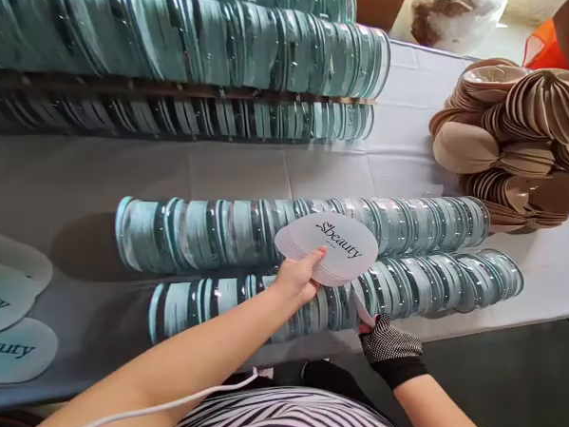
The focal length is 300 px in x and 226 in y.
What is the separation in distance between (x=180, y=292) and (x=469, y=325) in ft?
1.928

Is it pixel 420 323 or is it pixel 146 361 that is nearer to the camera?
pixel 146 361

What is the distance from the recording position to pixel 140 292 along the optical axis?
23.42 inches

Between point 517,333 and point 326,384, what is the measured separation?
1131 millimetres

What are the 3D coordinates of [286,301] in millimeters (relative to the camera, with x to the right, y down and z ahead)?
(2, 155, 400)

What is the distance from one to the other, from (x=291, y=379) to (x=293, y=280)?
3.315ft

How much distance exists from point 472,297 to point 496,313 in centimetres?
17.1

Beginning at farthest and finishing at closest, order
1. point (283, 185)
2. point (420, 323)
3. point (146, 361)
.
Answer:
point (283, 185) > point (420, 323) > point (146, 361)

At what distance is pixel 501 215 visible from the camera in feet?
2.054

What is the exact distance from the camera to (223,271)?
2.060 ft

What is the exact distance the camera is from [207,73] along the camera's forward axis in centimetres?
62.6

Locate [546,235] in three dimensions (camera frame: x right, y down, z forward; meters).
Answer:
(0.753, 0.064, 0.707)

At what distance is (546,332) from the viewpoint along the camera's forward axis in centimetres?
124.6

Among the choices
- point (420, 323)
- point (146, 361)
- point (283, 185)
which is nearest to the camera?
point (146, 361)

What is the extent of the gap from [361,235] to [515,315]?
1.605ft

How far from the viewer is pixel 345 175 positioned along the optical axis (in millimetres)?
771

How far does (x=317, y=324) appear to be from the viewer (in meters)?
0.474

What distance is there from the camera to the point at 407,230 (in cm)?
57.5

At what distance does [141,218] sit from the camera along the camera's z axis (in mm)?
536

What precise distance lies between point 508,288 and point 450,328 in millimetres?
177

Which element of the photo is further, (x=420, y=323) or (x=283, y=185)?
(x=283, y=185)

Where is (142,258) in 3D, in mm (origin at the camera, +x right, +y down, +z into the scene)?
(-208, 97, 534)
